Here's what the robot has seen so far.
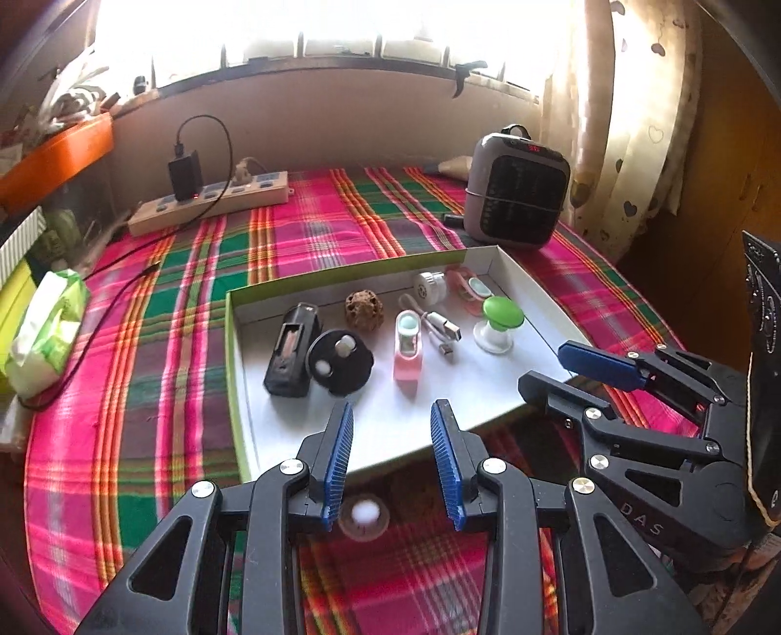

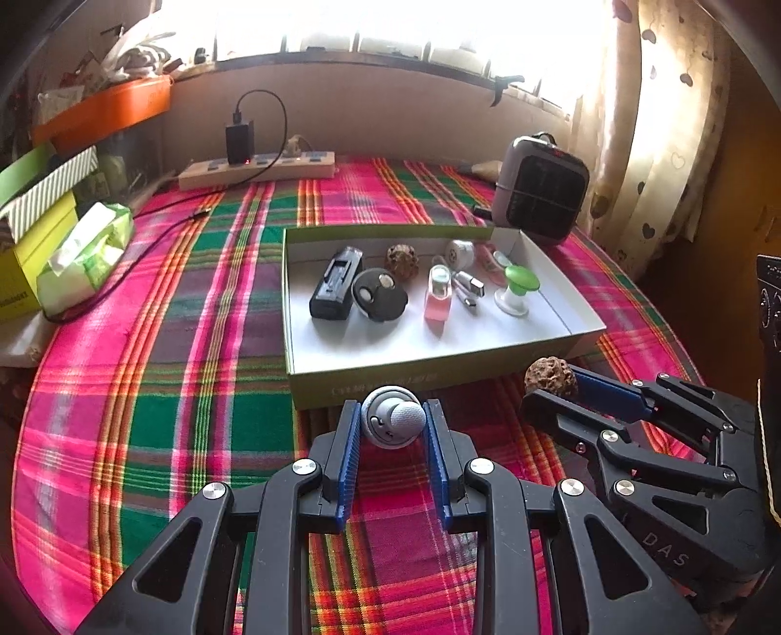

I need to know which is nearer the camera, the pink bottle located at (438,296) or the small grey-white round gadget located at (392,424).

The small grey-white round gadget

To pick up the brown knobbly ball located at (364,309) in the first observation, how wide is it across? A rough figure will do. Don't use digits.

Three centimetres

